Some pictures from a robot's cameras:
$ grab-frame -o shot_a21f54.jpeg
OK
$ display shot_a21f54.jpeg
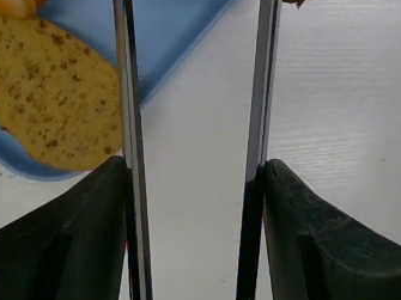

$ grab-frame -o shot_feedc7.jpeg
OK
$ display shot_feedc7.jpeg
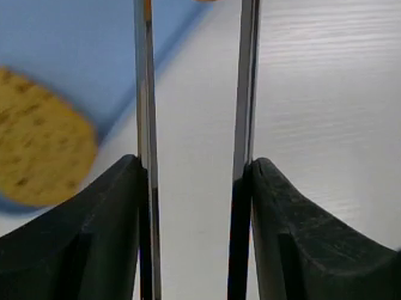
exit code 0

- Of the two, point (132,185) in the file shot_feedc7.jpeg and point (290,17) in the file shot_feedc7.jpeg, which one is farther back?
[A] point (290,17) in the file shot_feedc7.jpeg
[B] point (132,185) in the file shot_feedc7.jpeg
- A
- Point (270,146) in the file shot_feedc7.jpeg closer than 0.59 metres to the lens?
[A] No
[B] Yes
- B
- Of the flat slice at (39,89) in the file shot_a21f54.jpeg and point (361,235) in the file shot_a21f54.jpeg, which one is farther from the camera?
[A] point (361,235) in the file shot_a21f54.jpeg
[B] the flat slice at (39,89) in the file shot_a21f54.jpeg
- B
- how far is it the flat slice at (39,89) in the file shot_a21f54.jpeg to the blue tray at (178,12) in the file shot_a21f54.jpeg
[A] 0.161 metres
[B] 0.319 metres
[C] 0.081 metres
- C
